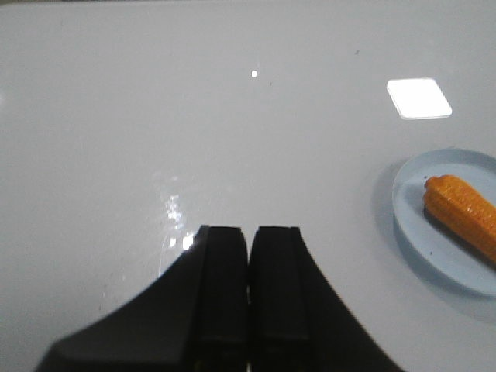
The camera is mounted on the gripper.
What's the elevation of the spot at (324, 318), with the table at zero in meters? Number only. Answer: 0.285
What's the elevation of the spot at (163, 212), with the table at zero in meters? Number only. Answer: 0.000
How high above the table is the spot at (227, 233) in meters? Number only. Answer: 0.262
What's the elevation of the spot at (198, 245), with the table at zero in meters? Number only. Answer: 0.267
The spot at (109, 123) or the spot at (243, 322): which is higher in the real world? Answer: spot at (243, 322)
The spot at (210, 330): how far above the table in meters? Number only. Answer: 0.284
